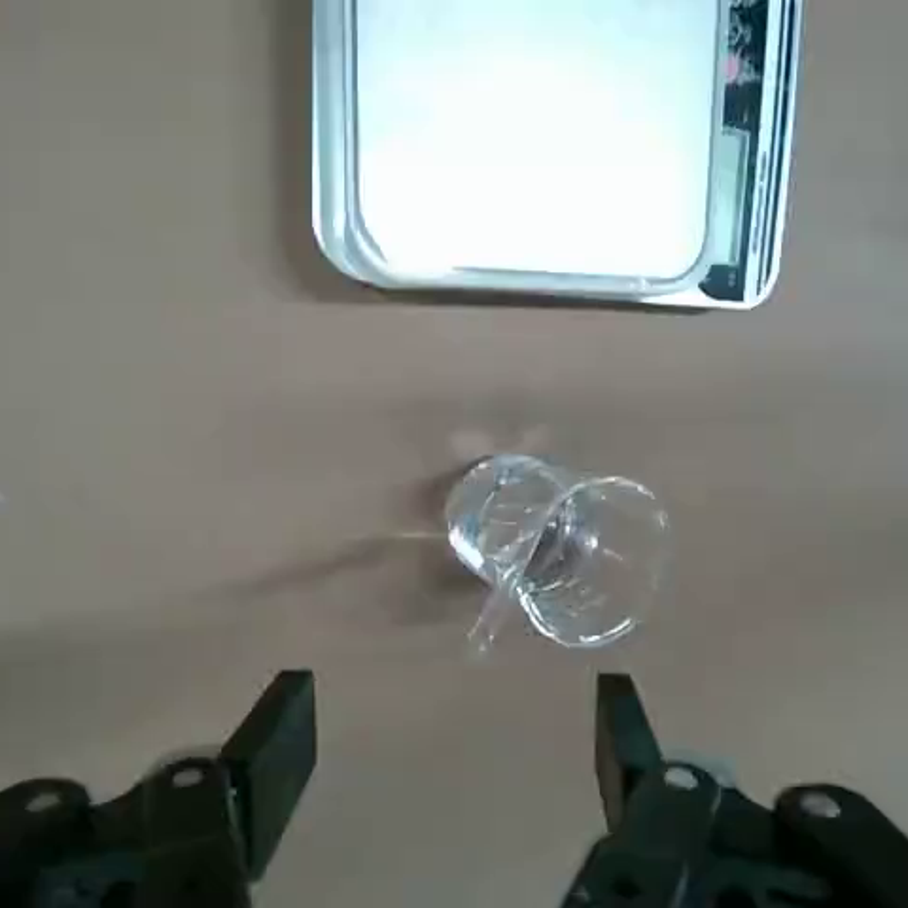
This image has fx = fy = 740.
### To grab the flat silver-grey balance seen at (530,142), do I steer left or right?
That's right.

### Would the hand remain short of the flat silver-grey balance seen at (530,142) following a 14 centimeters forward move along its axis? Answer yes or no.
no

